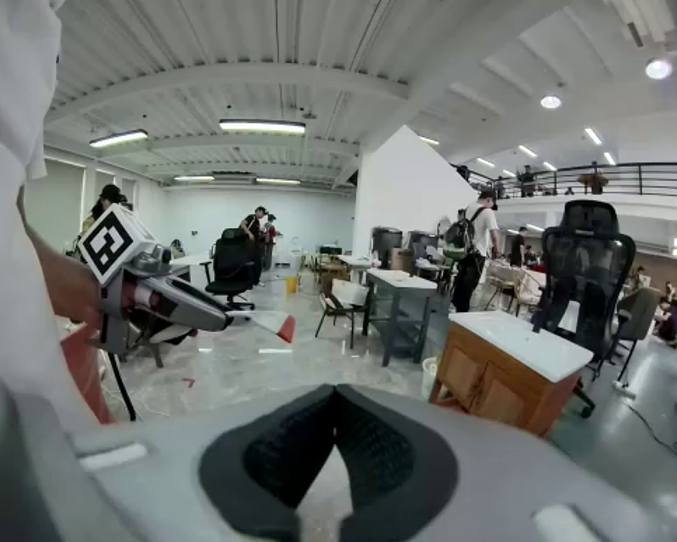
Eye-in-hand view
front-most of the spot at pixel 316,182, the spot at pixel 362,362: The spot at pixel 362,362
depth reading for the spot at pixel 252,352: 6ft
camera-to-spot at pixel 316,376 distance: 5ft
